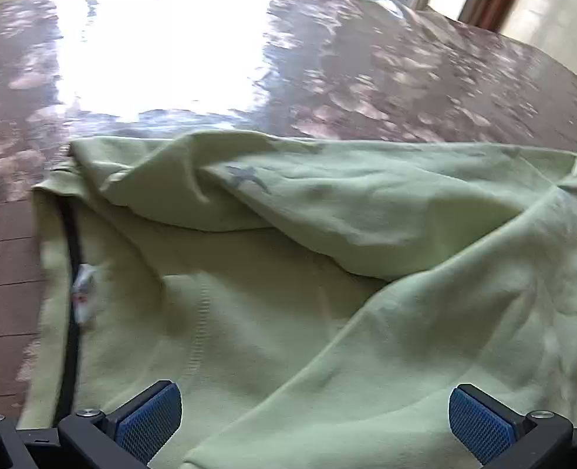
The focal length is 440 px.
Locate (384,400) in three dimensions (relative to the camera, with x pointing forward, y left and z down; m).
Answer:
(0.185, -0.043, 0.074)

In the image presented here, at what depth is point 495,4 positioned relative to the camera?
214.9 centimetres

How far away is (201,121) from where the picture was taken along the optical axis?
340mm

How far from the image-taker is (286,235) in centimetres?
26.3

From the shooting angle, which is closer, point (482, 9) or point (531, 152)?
point (531, 152)

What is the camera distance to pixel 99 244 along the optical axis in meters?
0.237

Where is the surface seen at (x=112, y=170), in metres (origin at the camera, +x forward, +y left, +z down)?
(0.243, 0.103, -0.039)

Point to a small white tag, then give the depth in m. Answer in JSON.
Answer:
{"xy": [84, 291], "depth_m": 0.213}

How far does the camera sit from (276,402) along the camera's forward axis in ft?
0.605

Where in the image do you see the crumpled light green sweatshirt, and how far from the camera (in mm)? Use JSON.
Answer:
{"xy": [313, 265], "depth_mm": 254}

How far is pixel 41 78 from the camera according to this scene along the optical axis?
0.353 metres

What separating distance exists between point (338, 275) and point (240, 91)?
209mm

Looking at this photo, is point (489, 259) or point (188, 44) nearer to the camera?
point (489, 259)

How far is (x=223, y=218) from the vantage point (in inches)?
9.91

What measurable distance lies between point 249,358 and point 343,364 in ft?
0.150

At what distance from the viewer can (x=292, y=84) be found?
0.401 meters

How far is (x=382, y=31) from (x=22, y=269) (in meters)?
0.528

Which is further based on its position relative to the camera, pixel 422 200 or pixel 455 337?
pixel 422 200

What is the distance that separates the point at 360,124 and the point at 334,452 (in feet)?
0.953
